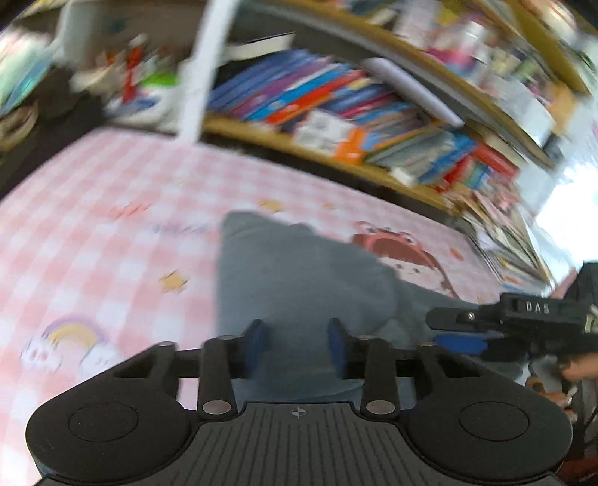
The real-world distance between the spot at (451,154) and the spot at (239,142) is approximately 515 mm.
The distance between the camera and the spot at (109,133) comes out to 416 mm.
The image puts the spot at (382,418) at a depth of 55 mm.
Of the two, the spot at (514,178) and the spot at (239,142), the one nearest the camera is the spot at (239,142).
Measured from the camera, the spot at (451,154) sits behind the spot at (218,122) by 108 mm.
The segment joining the spot at (218,122) and the spot at (109,133) has a length of 228 mm.
